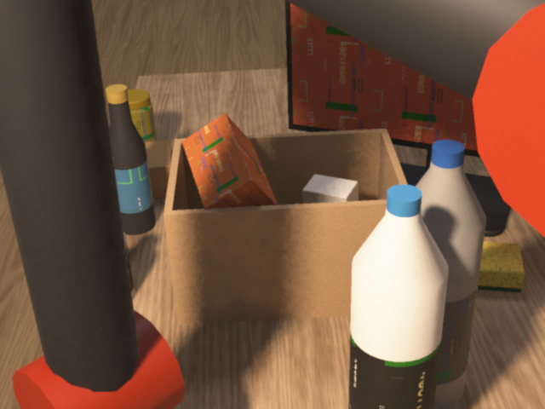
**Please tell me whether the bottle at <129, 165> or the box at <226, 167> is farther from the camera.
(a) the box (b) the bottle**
(b)

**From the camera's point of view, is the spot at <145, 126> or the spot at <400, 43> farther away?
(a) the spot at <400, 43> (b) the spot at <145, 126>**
(b)

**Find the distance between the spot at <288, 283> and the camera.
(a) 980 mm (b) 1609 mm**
(a)

